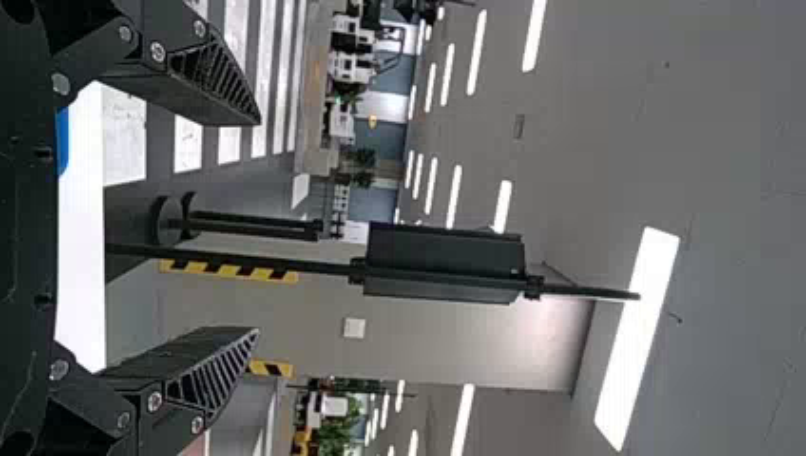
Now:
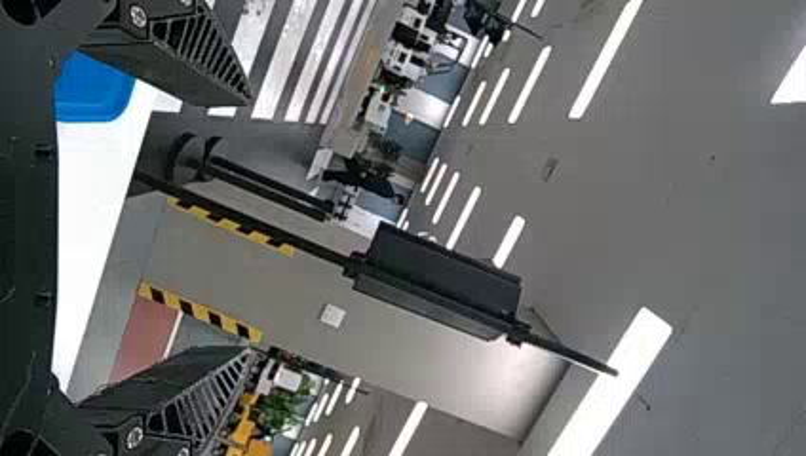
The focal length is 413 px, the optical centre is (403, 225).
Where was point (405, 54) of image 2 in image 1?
[350, 60]
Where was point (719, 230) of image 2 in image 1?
[694, 131]
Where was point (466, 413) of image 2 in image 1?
[511, 381]
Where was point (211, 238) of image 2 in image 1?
[215, 289]
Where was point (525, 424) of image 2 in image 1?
[570, 375]
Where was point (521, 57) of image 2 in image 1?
[461, 29]
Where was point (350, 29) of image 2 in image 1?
[289, 51]
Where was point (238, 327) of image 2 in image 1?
[267, 367]
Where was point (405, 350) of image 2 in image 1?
[434, 339]
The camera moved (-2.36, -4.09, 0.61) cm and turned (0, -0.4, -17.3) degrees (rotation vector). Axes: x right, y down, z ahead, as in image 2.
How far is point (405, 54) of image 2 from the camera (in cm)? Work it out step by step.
In image 1: (350, 60)
Lens distortion: small
Corrected for the turn = (350, 60) rotated by (0, 0.4, 17.3) degrees = (404, 52)
Parallax in y = 52 − 54 = -2 px, too small to triangulate
Depth ≈ 787.9 cm
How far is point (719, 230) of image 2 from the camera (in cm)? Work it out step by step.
In image 1: (694, 131)
Lens distortion: small
Corrected for the turn = (694, 131) rotated by (0, 0.4, 17.3) degrees = (713, 222)
Parallax in y = 222 − 230 = -8 px, too small to triangulate
Depth ≈ 193.4 cm
